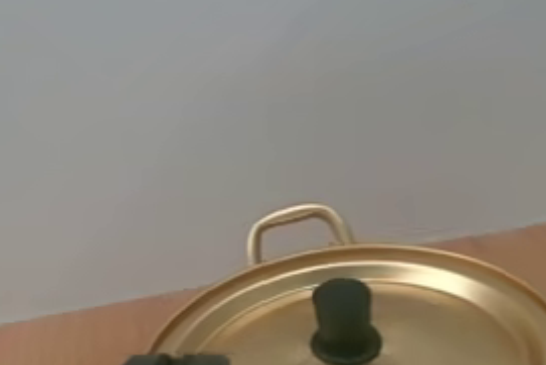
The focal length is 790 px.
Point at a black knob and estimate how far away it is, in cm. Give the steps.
Pixel: (343, 339)
Edge pixels: (317, 322), (371, 322)
Span in the image = 371 − 317 = 54 px
Physical span ≈ 2.0 cm
Distance from the camera = focal length × physical span ÷ span in the image = 790 × 2.0 ÷ 54 = 29.3 cm
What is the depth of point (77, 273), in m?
0.51
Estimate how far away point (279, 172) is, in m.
0.49
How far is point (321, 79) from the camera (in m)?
0.47
